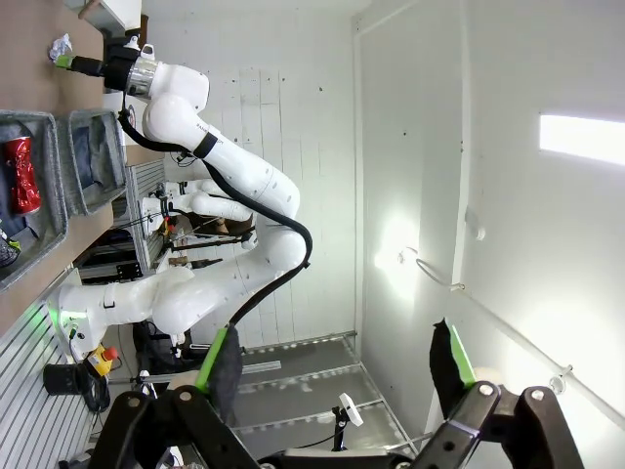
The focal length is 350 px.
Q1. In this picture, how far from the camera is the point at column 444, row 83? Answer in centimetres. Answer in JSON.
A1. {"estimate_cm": 239}

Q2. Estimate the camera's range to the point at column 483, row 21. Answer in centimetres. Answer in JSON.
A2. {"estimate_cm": 182}

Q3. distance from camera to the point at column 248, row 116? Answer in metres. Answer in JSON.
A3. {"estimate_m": 3.34}

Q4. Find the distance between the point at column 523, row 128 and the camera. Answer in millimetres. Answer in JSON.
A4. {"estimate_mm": 1745}

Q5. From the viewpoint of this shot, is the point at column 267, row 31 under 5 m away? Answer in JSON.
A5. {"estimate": true}

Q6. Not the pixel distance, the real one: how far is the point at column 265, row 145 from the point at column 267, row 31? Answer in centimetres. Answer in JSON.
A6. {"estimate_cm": 120}

